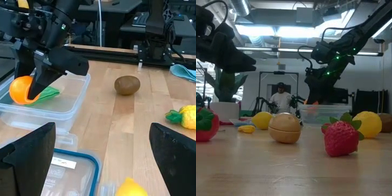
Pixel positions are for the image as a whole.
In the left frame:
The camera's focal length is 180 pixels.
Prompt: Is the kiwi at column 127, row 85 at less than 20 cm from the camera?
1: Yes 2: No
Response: 2

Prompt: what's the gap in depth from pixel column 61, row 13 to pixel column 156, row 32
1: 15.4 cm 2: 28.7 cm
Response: 2

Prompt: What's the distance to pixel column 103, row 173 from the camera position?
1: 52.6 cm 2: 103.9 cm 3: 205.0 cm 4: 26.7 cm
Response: 4

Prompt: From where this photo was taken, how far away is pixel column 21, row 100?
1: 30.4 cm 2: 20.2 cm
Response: 1

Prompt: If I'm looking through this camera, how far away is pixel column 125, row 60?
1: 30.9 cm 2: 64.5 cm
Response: 2

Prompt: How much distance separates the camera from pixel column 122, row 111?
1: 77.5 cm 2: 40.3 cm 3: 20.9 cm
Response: 2

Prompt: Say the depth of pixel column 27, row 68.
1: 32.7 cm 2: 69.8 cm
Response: 1

